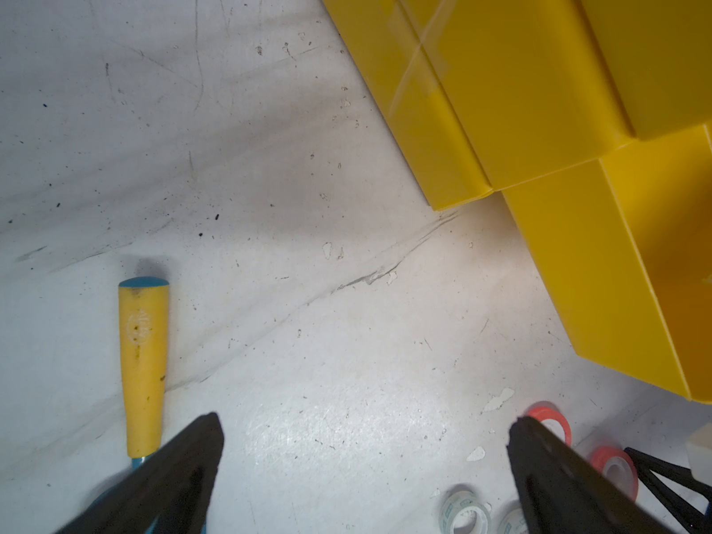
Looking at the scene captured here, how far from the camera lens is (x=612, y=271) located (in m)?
0.133

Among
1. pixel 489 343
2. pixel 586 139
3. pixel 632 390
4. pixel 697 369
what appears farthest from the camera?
pixel 632 390

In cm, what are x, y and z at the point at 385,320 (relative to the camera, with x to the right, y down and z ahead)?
(2.4, 4.0, 24.0)

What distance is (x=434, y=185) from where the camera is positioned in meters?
0.211

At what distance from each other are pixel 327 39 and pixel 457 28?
0.450 feet

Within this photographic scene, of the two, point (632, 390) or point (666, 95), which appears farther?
point (632, 390)

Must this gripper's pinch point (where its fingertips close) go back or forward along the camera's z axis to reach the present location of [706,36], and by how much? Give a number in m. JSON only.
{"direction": "back", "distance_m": 0.025}

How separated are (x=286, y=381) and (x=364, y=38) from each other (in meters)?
0.228

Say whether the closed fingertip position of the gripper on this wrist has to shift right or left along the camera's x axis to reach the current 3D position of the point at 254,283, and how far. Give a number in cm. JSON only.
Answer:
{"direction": "left", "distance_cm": 7.7}

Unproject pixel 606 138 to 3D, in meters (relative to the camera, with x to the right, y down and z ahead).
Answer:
(0.086, -0.041, 0.098)

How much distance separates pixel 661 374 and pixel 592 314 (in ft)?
0.120

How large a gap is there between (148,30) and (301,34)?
100 mm

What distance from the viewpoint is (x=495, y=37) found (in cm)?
11.4

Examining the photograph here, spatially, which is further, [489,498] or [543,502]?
[489,498]

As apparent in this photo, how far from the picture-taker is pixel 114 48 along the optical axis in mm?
201

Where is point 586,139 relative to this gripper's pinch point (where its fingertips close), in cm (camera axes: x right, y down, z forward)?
(7.8, -9.2, 0.7)

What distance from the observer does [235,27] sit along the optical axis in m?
0.216

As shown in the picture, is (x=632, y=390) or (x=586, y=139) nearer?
(x=586, y=139)

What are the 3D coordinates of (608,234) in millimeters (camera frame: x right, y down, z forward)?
(109, -13, 124)

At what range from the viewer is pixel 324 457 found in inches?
9.08

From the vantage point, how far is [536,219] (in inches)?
6.07

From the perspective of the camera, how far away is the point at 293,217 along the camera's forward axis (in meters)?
0.225

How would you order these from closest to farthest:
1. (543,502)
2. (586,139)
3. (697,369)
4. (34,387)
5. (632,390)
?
(543,502) < (586,139) < (697,369) < (34,387) < (632,390)

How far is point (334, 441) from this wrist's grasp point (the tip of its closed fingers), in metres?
0.157

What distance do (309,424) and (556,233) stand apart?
0.202 meters

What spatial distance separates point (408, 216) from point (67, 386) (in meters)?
0.253

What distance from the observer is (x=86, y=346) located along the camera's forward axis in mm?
199
